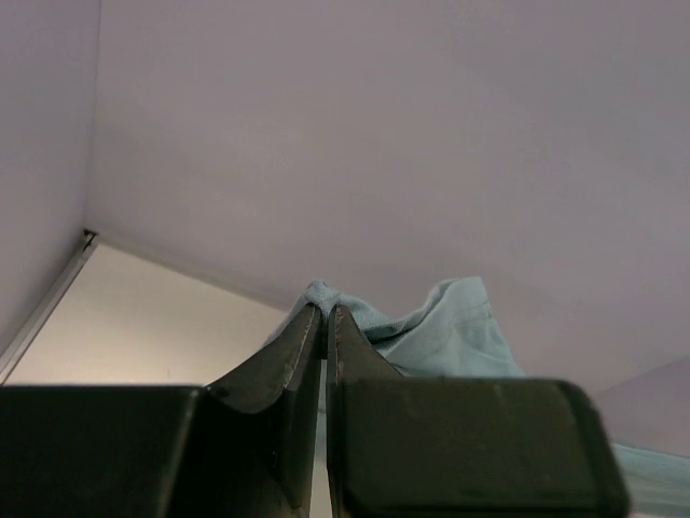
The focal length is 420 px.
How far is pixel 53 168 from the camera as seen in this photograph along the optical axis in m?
0.53

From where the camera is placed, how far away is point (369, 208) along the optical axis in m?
0.66

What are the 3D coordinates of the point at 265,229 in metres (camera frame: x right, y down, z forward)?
(-0.127, -0.062, 0.718)

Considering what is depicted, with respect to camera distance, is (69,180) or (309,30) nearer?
(309,30)

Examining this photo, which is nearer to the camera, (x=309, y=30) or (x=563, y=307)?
(x=309, y=30)

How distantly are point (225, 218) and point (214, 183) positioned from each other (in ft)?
0.24

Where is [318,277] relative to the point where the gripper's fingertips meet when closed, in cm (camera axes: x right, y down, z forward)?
(-3.6, 0.5, 65.1)

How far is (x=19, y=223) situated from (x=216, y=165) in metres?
0.26

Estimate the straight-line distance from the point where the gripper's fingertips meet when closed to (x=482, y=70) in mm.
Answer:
457

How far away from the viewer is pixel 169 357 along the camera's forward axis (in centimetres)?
69.5

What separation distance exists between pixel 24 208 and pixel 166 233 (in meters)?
0.26

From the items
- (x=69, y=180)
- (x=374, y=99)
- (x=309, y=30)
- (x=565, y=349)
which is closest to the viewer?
(x=309, y=30)

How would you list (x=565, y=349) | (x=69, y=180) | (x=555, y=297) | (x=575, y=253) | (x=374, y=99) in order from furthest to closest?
(x=565, y=349) > (x=555, y=297) > (x=575, y=253) > (x=69, y=180) > (x=374, y=99)

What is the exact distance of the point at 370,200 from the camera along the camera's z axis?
2.130ft

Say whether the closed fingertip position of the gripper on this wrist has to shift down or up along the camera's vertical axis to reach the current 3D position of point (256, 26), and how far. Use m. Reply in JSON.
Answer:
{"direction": "up", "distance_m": 0.291}

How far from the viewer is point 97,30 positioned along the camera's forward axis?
0.50 meters

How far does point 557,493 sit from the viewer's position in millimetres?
29

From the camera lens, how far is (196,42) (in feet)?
1.64

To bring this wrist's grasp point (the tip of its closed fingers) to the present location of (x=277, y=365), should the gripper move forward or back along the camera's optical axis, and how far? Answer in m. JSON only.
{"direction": "back", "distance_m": 0.060}

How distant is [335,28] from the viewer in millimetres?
473

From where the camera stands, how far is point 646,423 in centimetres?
90.4

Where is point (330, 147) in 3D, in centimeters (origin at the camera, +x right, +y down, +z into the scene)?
(-1.4, -16.6, 58.8)

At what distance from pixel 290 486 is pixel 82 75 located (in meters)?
0.59

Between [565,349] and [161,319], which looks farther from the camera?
[565,349]

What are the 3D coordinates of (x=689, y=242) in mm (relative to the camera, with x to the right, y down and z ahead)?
(544, -37, 649)

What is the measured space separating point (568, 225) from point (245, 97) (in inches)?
20.20
